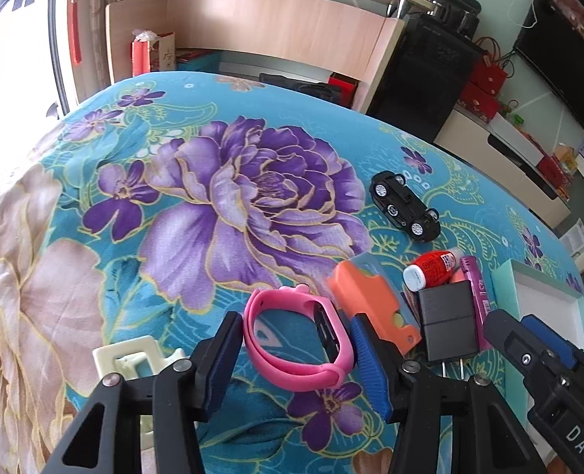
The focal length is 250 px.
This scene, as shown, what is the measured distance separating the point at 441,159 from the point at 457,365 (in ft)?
0.880

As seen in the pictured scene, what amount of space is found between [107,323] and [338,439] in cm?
14.8

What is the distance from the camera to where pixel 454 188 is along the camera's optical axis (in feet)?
0.866

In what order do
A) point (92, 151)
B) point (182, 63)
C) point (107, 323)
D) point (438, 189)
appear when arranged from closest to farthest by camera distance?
1. point (107, 323)
2. point (92, 151)
3. point (438, 189)
4. point (182, 63)

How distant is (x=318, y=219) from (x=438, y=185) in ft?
0.563

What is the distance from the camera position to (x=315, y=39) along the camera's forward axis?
967 millimetres

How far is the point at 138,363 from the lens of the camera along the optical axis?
9.6cm

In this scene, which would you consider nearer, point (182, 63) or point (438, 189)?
point (438, 189)

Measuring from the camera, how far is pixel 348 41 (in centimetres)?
93.8

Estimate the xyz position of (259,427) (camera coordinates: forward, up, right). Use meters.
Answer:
(0.101, -0.097, -0.017)

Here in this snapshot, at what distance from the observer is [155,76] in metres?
0.304

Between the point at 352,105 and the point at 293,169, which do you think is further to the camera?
the point at 352,105

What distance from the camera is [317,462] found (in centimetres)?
9.3

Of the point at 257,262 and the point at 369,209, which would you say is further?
the point at 369,209

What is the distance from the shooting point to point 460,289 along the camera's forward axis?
5.45 inches

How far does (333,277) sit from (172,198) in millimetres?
129

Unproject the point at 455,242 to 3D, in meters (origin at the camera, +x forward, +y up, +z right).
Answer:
(0.217, -0.003, 0.165)

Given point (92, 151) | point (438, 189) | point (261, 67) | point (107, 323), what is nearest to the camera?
point (107, 323)

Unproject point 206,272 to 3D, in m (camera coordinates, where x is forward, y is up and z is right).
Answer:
(0.148, -0.022, -0.053)

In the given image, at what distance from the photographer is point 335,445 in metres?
0.100

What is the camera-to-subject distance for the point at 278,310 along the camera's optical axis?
0.473 ft

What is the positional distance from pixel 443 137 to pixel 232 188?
50.37 inches

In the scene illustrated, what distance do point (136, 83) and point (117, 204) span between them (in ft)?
0.885
